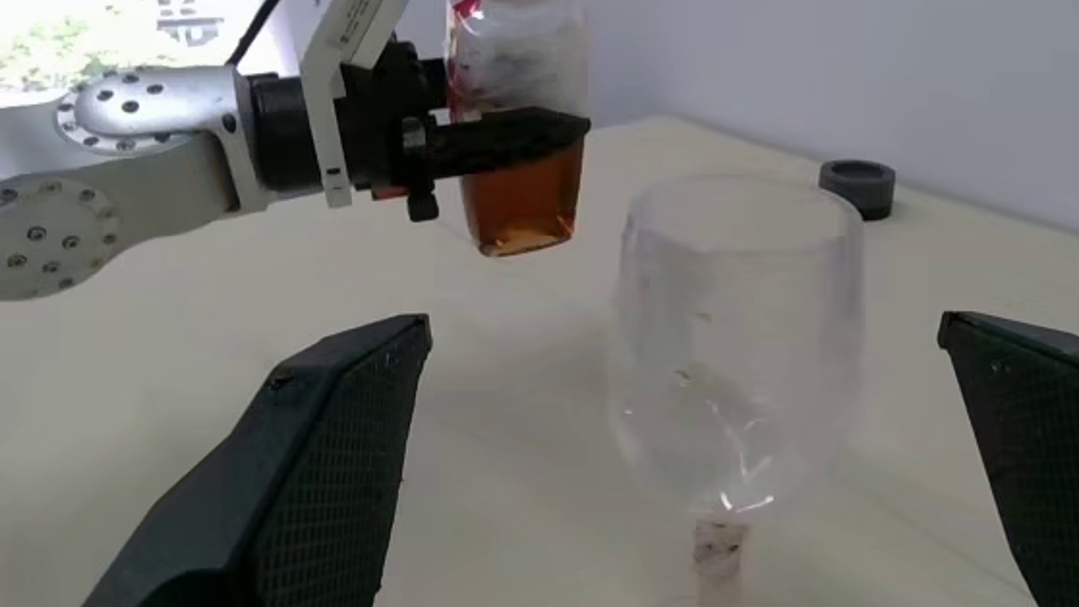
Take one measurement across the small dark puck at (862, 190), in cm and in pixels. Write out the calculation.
True size ≈ 5.1 cm
Opposite edges: (826, 190), (894, 190)
Size in pixels = 894 − 826 = 68 px
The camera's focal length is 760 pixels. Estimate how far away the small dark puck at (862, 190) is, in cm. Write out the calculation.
Depth = focal length × true size ÷ size in pixels = 760 × 5.1 ÷ 68 = 57.0 cm
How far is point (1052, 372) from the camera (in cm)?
7.9
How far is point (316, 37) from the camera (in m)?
0.26
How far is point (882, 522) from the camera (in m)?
0.32
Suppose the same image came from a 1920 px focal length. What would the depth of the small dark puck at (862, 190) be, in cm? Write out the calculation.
Depth = focal length × true size ÷ size in pixels = 1920 × 5.1 ÷ 68 = 144.0 cm
